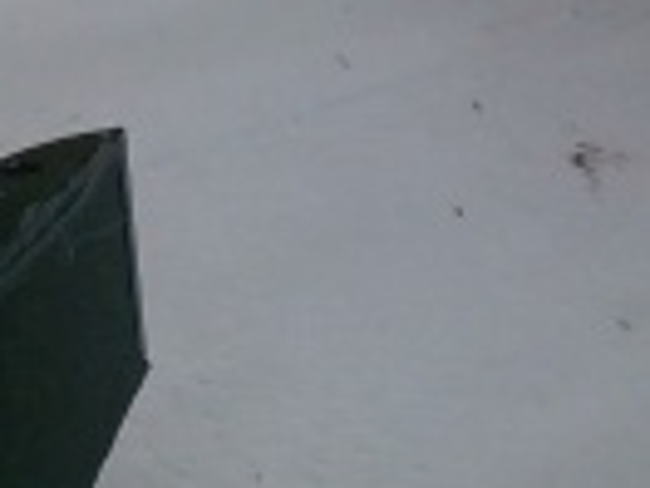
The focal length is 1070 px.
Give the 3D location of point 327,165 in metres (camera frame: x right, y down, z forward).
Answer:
(0.001, -0.016, 0.214)

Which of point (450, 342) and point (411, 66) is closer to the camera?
point (450, 342)

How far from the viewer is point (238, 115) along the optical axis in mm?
223

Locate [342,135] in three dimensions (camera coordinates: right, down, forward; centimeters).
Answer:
(0.4, -2.2, 22.0)

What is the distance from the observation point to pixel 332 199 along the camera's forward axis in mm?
207

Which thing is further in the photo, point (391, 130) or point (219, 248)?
point (391, 130)

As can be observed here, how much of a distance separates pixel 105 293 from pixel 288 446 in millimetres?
77

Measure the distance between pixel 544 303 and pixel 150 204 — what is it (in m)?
0.075

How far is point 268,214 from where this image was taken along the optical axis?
7.98 inches

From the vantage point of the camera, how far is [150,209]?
0.202 metres

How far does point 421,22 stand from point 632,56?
0.052 meters

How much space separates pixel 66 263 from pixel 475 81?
0.164m

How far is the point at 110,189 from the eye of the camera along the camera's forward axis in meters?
0.097

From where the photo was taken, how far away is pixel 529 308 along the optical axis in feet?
0.629

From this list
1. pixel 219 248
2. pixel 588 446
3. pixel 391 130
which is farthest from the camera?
pixel 391 130

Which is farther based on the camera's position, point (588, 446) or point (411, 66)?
point (411, 66)

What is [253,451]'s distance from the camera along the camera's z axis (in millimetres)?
167

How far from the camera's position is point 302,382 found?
17.7 cm

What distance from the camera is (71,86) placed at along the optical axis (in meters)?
0.226

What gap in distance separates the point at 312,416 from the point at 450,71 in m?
0.099

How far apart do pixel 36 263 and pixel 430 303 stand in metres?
0.115

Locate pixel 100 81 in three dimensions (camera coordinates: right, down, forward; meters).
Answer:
(-0.046, -0.034, 0.227)

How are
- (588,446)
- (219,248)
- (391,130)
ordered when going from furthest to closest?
(391,130), (219,248), (588,446)
